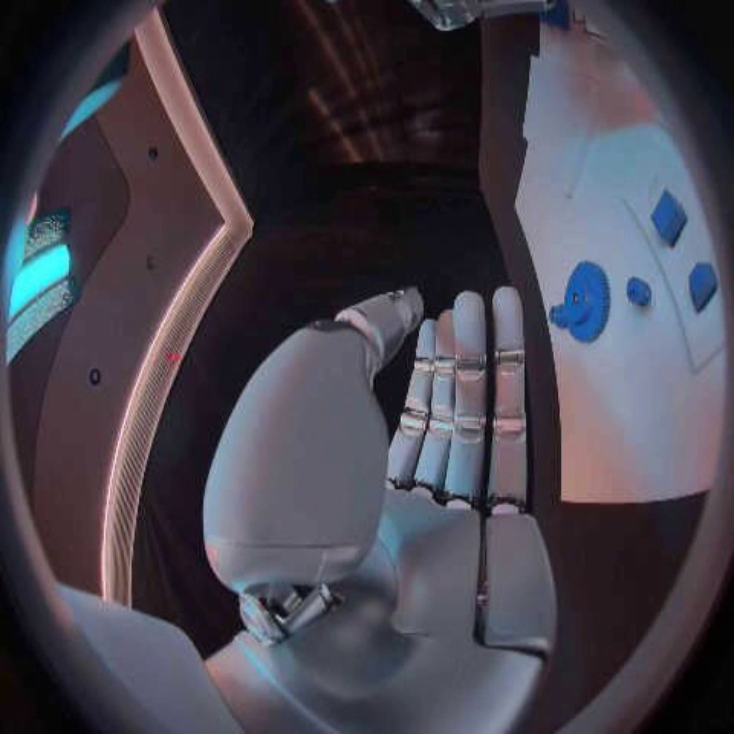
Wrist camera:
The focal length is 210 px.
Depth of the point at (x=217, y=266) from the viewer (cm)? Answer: 120.1 centimeters
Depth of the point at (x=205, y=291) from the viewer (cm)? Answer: 113.6 centimeters
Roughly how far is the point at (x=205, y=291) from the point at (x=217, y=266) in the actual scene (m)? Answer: 0.177 meters
